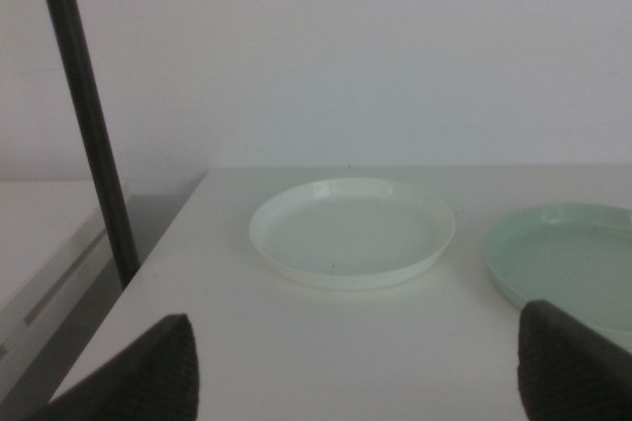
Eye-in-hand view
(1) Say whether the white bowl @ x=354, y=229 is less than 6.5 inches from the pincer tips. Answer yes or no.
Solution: No
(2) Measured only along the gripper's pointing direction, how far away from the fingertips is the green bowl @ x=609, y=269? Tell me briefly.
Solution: 12.1 inches forward.
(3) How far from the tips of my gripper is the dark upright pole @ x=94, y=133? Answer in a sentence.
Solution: The fingertips are 14.6 inches from the dark upright pole @ x=94, y=133.
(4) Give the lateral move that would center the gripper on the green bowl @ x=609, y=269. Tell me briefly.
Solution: About 8.8 inches to the right, I think.
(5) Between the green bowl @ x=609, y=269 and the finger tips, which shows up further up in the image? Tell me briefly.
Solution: The green bowl @ x=609, y=269 is further up in the image.
